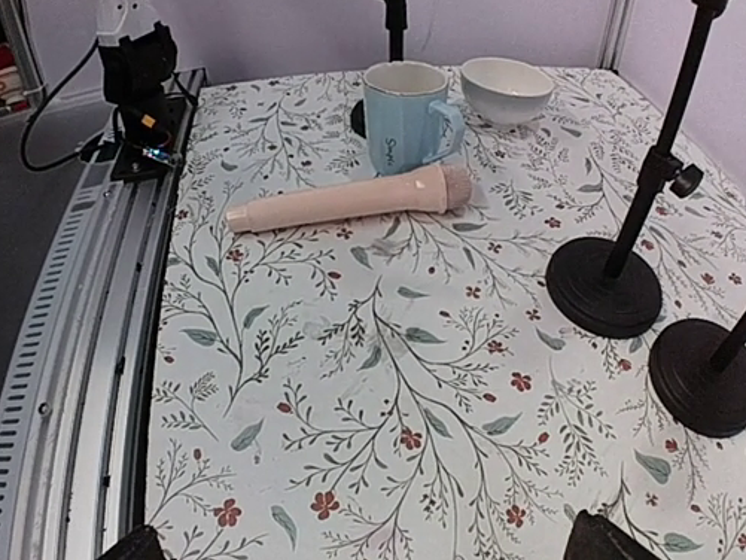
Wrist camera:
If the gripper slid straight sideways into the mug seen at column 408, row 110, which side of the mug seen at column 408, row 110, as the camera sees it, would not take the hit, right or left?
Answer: right
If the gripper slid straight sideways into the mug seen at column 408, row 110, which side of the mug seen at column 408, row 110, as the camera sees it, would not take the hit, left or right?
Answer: right
